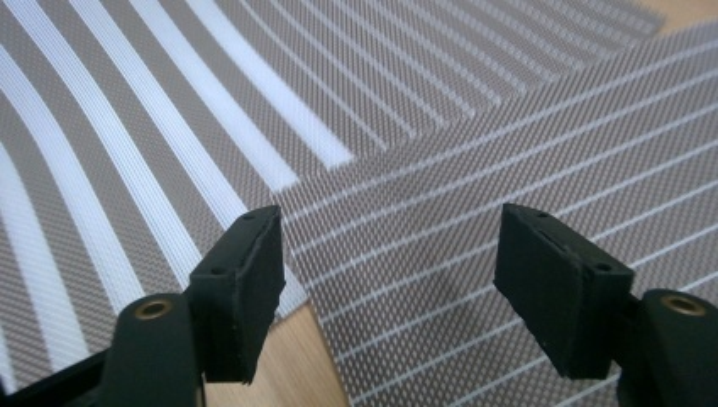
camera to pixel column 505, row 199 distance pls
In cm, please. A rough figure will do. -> around 14 cm
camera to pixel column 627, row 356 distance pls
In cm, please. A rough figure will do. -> around 6 cm
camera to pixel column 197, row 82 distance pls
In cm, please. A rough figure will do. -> around 17 cm
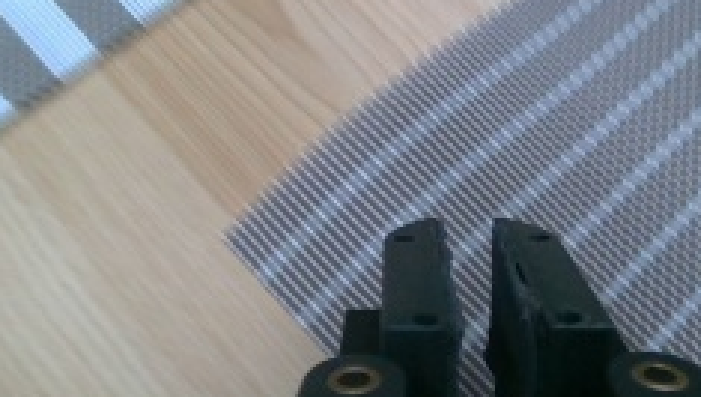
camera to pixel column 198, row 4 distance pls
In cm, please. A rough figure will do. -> around 16 cm
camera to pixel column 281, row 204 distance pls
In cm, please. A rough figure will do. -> around 14 cm
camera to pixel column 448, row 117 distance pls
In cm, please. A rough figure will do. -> around 15 cm
